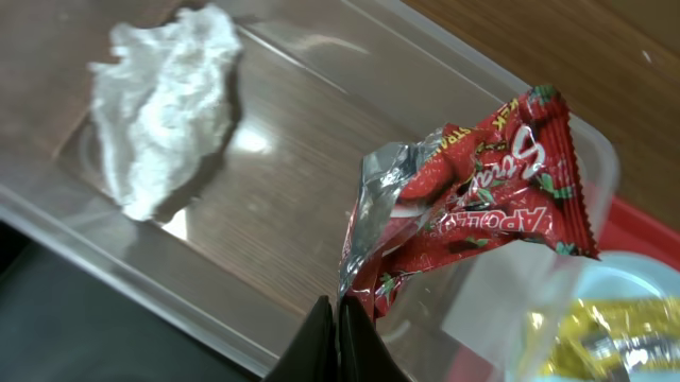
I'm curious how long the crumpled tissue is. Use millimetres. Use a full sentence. The estimated length of the crumpled tissue is 142 millimetres.
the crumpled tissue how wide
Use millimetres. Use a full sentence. A grasp on the crumpled tissue requires a jaw opening of about 94 millimetres.
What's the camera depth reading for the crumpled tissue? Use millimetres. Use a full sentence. The estimated depth of the crumpled tissue from the camera is 224 millimetres.
